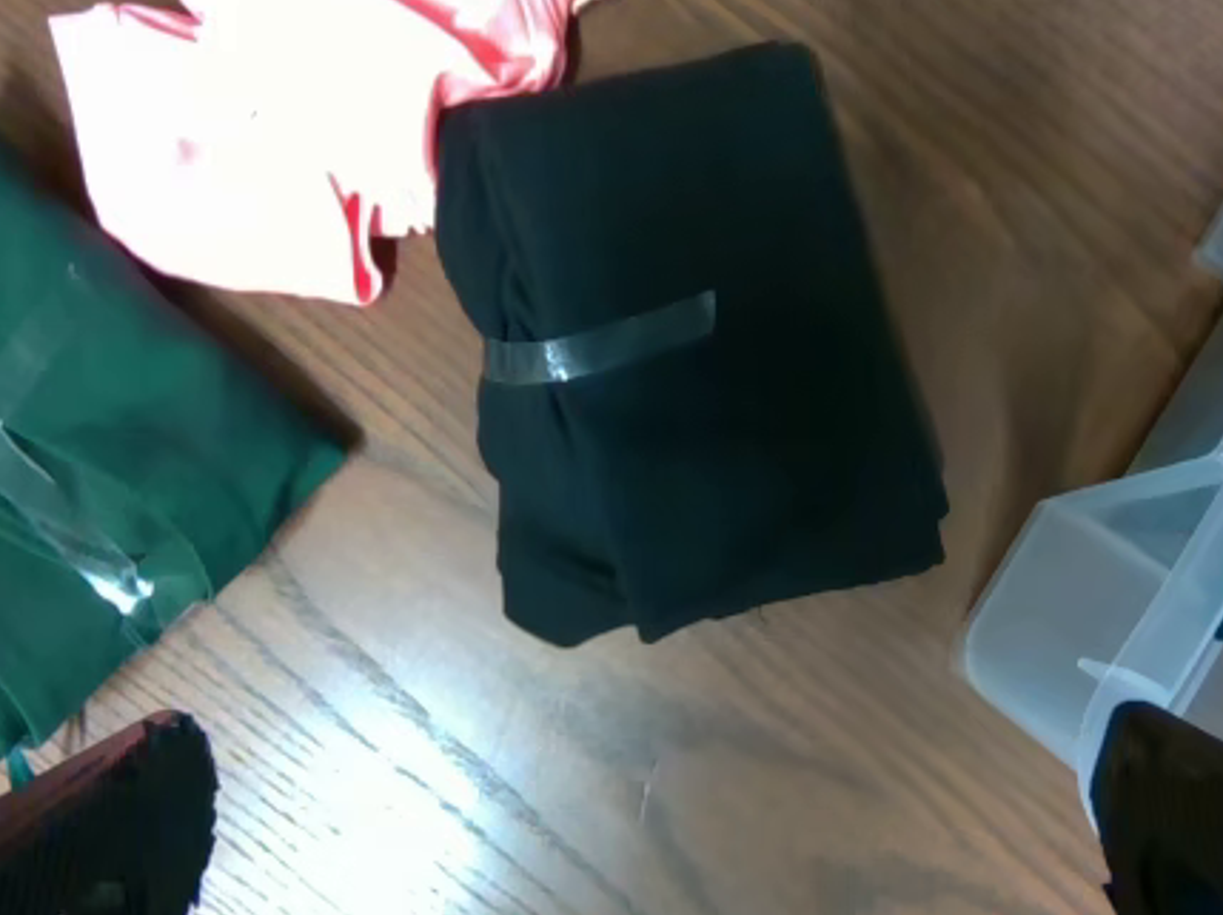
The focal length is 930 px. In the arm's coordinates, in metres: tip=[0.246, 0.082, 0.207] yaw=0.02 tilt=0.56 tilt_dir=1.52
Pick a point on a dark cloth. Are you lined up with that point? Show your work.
Dark cloth: at (719, 471)
Going straight down, the gripper lands at: (602, 604)
Gap right in the image ≈ 0.033 m
Gap up in the image ≈ 0.039 m
Image right, in the arm's axes = (cos(yaw), sin(yaw)) = (cos(0.02), sin(0.02)) = (1.000, 0.020)
Image up, in the arm's axes = (-sin(yaw), cos(yaw)) = (-0.020, 1.000)
Move = gap right × image right + gap up × image up = 0.033 × (1.000, 0.020) + 0.039 × (-0.020, 1.000) = (0.032, 0.040) m
New position = tip + move = (0.246, 0.082) + (0.032, 0.040) = (0.278, 0.122) m
Distance to move = √(0.032² + 0.040²) = 0.051 m
Lined up (within 0.02 m)? 0.051 ≥ 0.02, so no
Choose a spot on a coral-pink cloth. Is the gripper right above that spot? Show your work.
Coral-pink cloth: at (372, 18)
Going straight down, the gripper lands at: (602, 604)
Gap right in the image ≈ -0.072 m
Gap up in the image ≈ 0.174 m
Image right, in the arm's axes = (cos(yaw), sin(yaw)) = (cos(0.02), sin(0.02)) = (1.000, 0.020)
Image up, in the arm's axes = (-sin(yaw), cos(yaw)) = (-0.020, 1.000)
Move = gap right × image right + gap up × image up = -0.072 × (1.000, 0.020) + 0.174 × (-0.020, 1.000) = (-0.075, 0.173) m
New position = tip + move = (0.246, 0.082) + (-0.075, 0.173) = (0.171, 0.255) m
Distance to move = √((-0.075)² + 0.173²) = 0.189 m
Lined up (within 0.02 m)? 0.189 ≥ 0.02, so no
